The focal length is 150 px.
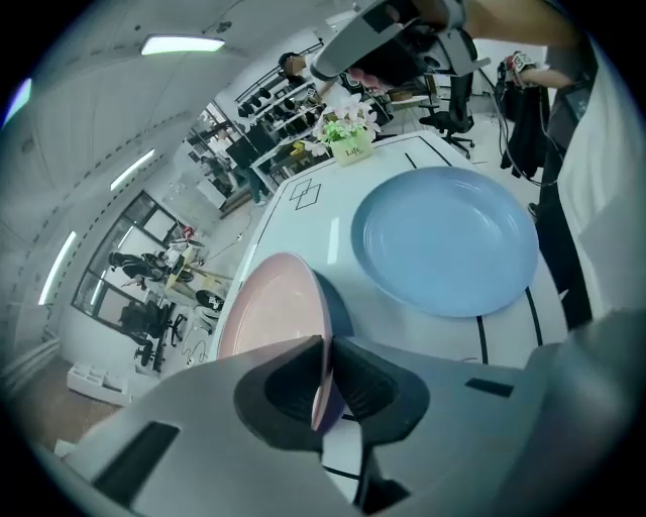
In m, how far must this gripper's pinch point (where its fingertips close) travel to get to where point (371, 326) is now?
0.084

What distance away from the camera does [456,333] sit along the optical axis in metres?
0.124

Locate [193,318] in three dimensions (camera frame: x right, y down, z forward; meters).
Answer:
(-2.219, 0.976, 1.995)

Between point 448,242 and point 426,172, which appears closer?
point 448,242

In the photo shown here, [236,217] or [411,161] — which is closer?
[411,161]

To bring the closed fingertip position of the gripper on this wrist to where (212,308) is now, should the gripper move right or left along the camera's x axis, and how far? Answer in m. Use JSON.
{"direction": "left", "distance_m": 1.304}

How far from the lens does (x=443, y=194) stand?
208 millimetres

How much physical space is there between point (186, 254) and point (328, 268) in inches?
77.31

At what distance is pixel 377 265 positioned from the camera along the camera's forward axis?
8.12 inches

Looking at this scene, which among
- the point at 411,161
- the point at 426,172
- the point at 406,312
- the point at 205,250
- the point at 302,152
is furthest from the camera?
the point at 205,250

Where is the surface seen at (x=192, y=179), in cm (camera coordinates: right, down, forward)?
(-409.5, -249.9, 347.0)

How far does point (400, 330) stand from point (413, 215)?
0.173 m

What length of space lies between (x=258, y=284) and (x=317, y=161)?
1877 mm

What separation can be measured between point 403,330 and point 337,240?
0.600 ft

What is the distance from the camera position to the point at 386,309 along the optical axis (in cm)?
17.7

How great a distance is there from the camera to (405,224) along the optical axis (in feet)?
0.715

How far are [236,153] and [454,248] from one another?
3.050m

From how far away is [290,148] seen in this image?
1629 mm

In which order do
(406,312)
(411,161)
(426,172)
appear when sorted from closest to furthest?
1. (406,312)
2. (426,172)
3. (411,161)

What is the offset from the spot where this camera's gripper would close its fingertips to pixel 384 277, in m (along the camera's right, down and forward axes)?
(0.069, -0.031, 0.083)

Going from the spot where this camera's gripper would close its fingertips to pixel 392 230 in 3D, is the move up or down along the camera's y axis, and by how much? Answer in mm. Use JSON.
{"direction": "up", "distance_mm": 100}

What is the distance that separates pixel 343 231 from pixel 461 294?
21.2cm

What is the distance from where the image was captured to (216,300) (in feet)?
5.006

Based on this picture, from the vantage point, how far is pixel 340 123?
30.4 centimetres

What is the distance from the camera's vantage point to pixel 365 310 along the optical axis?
0.617ft

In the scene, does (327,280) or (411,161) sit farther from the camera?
(411,161)

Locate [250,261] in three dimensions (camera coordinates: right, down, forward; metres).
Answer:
(-0.202, 0.002, 0.388)
